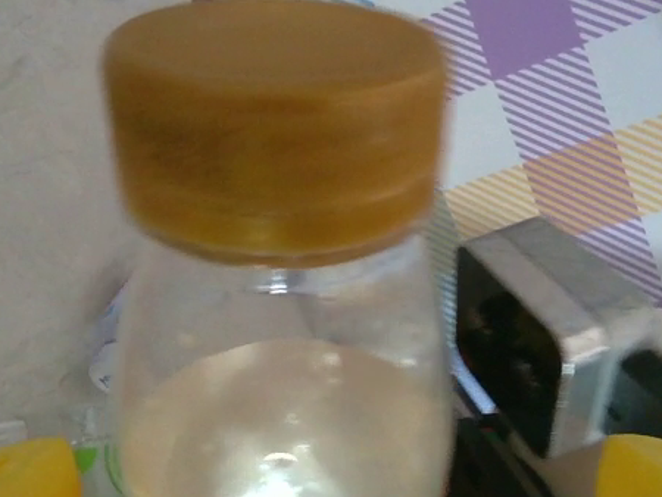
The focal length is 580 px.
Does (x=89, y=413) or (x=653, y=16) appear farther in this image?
(x=653, y=16)

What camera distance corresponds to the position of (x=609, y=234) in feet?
1.883

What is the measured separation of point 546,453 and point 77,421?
31.6 cm

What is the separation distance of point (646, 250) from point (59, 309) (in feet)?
1.718

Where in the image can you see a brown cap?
(274,121)

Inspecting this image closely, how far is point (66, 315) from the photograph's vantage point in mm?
371

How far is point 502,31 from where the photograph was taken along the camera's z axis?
0.570 m

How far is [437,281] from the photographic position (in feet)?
2.154

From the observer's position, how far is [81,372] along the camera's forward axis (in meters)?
0.368

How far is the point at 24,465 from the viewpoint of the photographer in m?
0.078

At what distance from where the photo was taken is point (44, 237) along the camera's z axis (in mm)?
373

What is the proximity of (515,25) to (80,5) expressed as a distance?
39.8 centimetres

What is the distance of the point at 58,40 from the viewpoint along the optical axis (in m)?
0.430

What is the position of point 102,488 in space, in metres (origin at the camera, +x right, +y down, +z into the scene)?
(-0.118, 0.124, 0.297)

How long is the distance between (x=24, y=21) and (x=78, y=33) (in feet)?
0.156

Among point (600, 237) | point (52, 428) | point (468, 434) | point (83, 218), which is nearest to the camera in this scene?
point (468, 434)

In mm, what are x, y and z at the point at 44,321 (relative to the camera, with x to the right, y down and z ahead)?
(-178, 45, 357)

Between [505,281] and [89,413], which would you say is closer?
[505,281]
